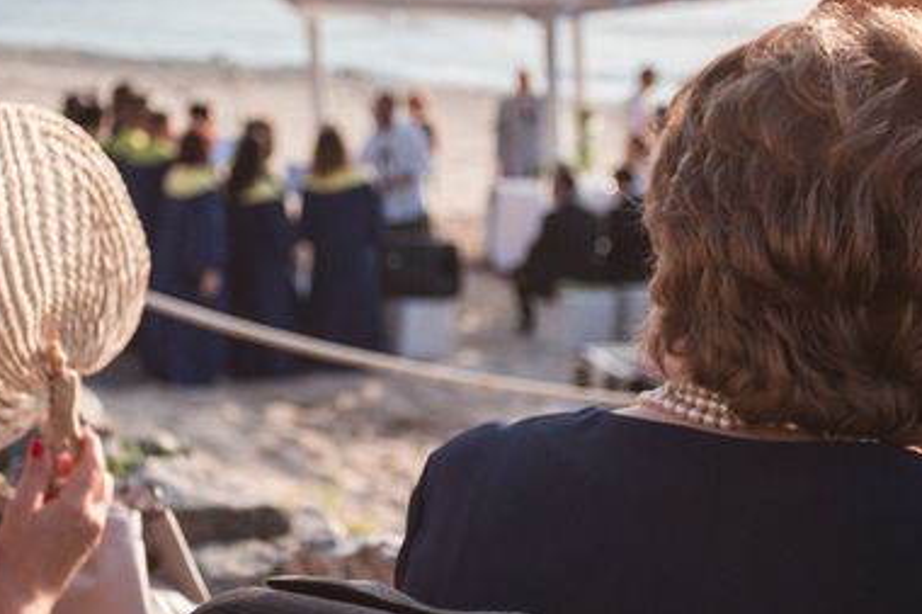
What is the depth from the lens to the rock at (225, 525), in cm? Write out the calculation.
Opposite edges: (180, 526), (289, 518)
Physical size parallel to the image plane ≈ 27.2 cm
Apparent size = √((289 - 180)² + (526 - 518)²) = 109 px
Focal length ≈ 1810 px
Distance = focal length · physical size / apparent size = 1810 · 27.2 / 109 = 451.7 cm
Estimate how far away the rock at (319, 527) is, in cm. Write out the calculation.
Opposite edges: (291, 533), (347, 533)
Physical size parallel to the image plane ≈ 14.1 cm
Apparent size = 347 - 291 = 56 px
Distance = focal length · physical size / apparent size = 1810 · 14.1 / 56 = 455.7 cm
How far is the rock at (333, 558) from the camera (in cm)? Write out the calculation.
Opposite edges: (285, 559), (394, 569)
Physical size parallel to the image plane ≈ 23.7 cm
Apparent size = √((394 - 285)² + (569 - 559)²) = 109 px
Distance = focal length · physical size / apparent size = 1810 · 23.7 / 109 = 393.6 cm
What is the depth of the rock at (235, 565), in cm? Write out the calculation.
Opposite edges: (203, 573), (286, 552)
Physical size parallel to the image plane ≈ 20.2 cm
Apparent size = √((286 - 203)² + (573 - 552)²) = 86 px
Distance = focal length · physical size / apparent size = 1810 · 20.2 / 86 = 425.1 cm
